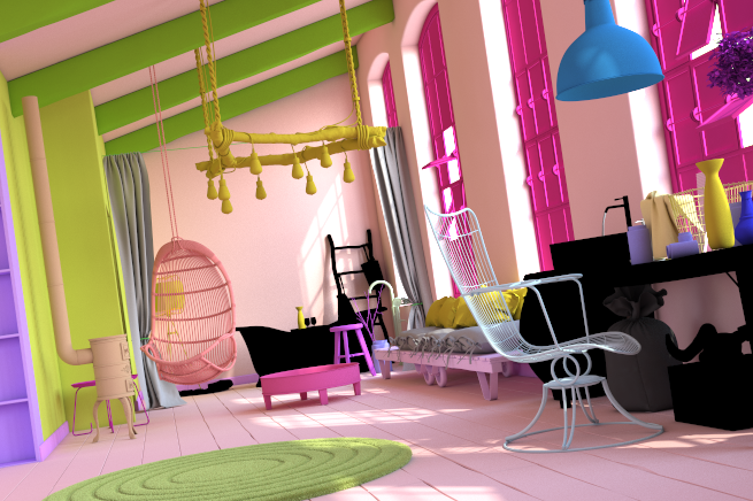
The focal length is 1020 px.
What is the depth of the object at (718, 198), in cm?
440.8
